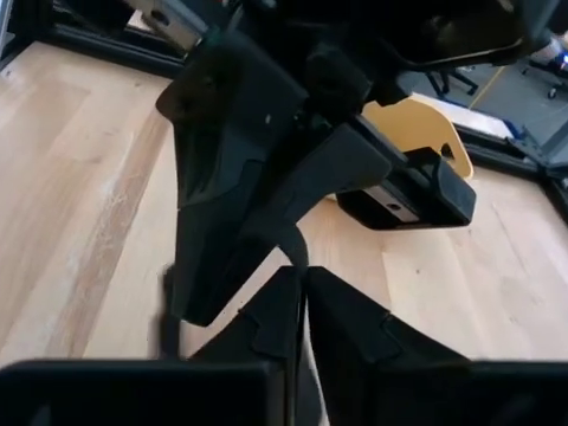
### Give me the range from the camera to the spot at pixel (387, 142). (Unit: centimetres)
14.6

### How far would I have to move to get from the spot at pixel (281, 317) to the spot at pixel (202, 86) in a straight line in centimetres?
7.8

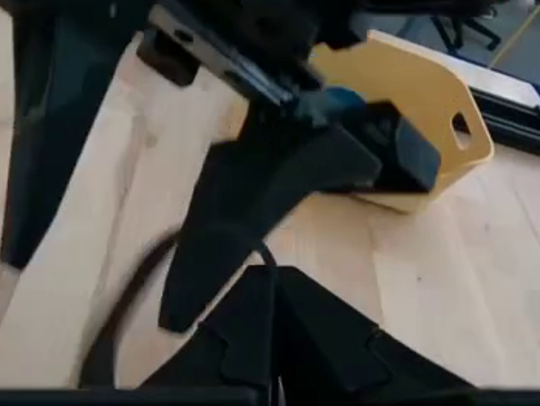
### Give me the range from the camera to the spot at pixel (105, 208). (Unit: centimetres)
32.5

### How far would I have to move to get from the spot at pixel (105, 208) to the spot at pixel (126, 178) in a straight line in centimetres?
3.2

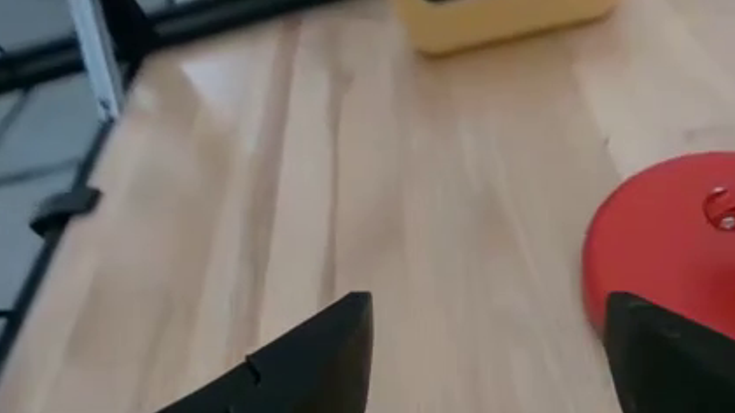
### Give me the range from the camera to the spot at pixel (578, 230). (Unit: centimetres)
32.2

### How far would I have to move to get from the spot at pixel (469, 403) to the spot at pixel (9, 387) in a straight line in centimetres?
29.6

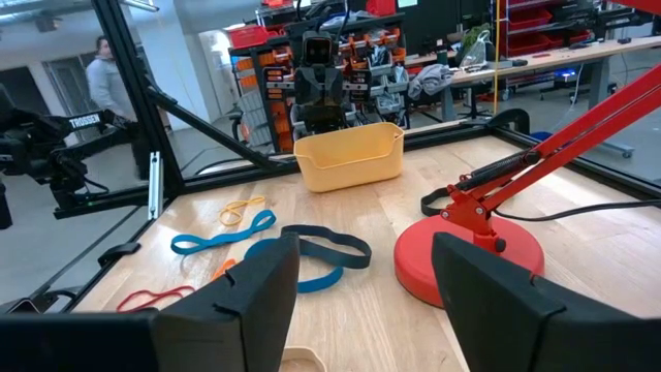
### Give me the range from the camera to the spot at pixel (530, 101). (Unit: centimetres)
385.4

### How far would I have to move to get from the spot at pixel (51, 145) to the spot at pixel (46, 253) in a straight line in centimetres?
255.1

